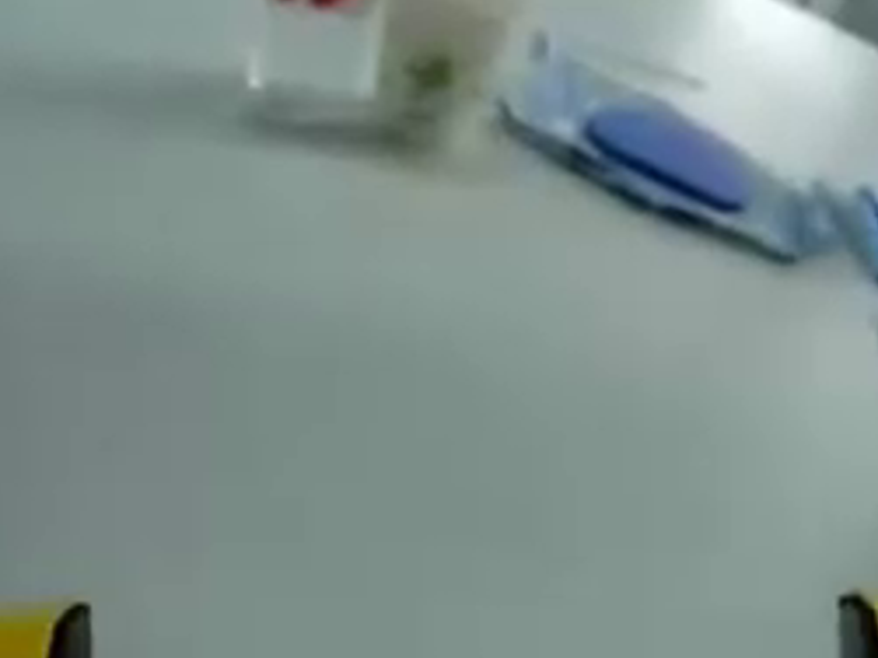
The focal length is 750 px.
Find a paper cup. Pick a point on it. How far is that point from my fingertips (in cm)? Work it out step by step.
Where the fingertips would meet: pixel (427, 581), depth: about 12.4 cm
Paper cup: pixel (452, 19), depth: about 32.7 cm
Forward = object depth - fingertip depth = 32.7 - 12.4 = 20.3 cm
Right of the fingertips: about 0.7 cm
Down from the fingertips: about -17.7 cm
Straight-line distance = sqrt(forward^2 + right^2 + down^2) = sqrt(20.3^2 + 0.7^2 + (-17.7)^2) = 26.9 cm
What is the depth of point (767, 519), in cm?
25.4
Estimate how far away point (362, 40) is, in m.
0.340
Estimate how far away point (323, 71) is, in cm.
34.6
